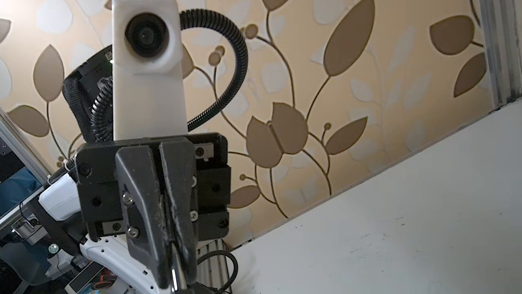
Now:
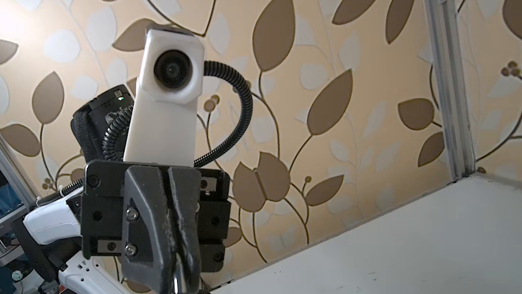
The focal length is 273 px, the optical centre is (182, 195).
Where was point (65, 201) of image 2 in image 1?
[70, 177]
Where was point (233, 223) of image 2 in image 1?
[249, 181]
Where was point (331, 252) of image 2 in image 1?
[355, 201]
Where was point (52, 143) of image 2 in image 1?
[59, 120]
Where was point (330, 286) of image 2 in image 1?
[354, 235]
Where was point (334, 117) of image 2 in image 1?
[354, 53]
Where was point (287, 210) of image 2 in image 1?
[306, 162]
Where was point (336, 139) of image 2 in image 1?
[358, 78]
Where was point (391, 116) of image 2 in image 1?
[422, 42]
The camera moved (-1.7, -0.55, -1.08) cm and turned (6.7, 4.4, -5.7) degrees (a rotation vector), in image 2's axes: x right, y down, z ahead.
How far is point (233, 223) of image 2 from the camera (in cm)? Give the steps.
In image 1: (249, 181)
Lens distortion: small
Corrected for the turn = (249, 181) rotated by (-6.7, -4.4, 5.7) degrees = (227, 219)
Disparity in x = 227 − 233 = -6 px, too small to triangulate
Depth ≈ 75.6 cm
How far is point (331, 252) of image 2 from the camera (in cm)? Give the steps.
In image 1: (355, 201)
Lens distortion: small
Corrected for the turn = (355, 201) rotated by (-6.7, -4.4, 5.7) degrees = (326, 248)
Disparity in x = 326 − 331 = -5 px, too small to triangulate
Depth ≈ 65.0 cm
